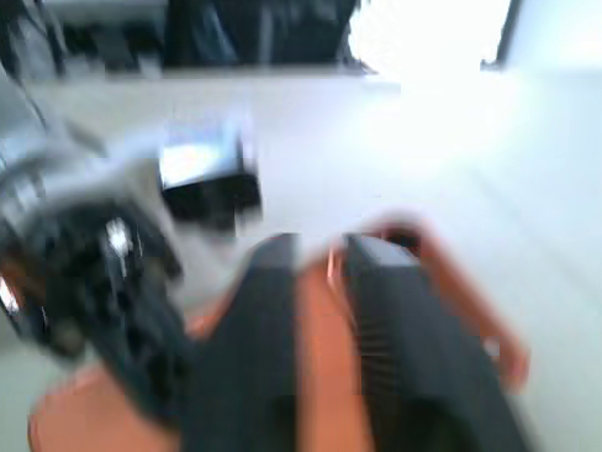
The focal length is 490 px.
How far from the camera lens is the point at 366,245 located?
0.295 feet

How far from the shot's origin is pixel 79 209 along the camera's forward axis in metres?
0.183

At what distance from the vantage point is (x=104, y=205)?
18.7cm

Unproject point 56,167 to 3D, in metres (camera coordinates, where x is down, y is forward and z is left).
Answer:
(-0.024, 0.197, 0.102)

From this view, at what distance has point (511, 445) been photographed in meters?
0.060

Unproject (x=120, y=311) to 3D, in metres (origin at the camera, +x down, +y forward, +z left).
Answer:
(0.031, 0.171, 0.064)

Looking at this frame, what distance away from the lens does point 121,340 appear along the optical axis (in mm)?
168

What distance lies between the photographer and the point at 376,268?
0.259ft

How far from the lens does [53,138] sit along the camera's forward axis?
0.684 feet

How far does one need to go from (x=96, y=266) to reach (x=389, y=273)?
131mm

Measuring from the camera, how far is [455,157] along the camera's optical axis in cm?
45.1

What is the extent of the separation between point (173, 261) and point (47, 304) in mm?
50

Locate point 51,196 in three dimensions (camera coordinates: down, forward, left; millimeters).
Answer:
(-11, 185, 98)

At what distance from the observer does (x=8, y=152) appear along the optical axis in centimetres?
19.8
